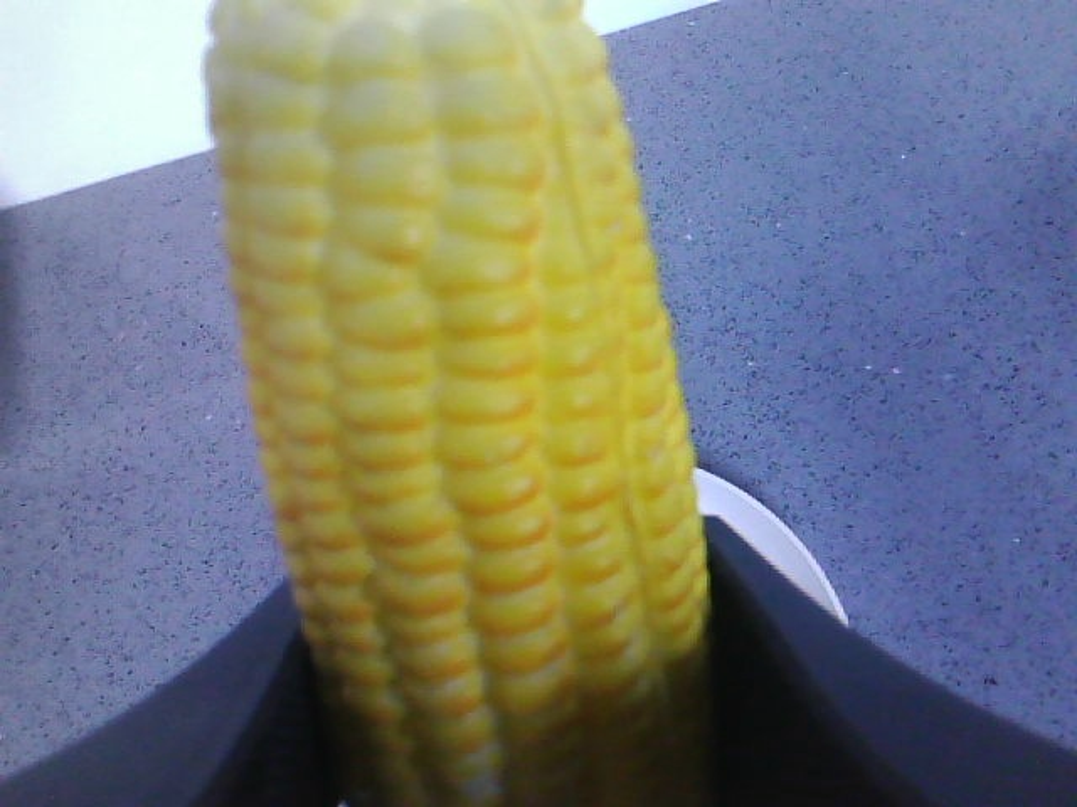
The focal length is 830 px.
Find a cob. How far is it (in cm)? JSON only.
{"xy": [468, 407], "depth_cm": 7.8}
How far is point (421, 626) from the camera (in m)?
0.084
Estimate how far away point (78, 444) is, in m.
0.461
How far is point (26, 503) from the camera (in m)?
0.452
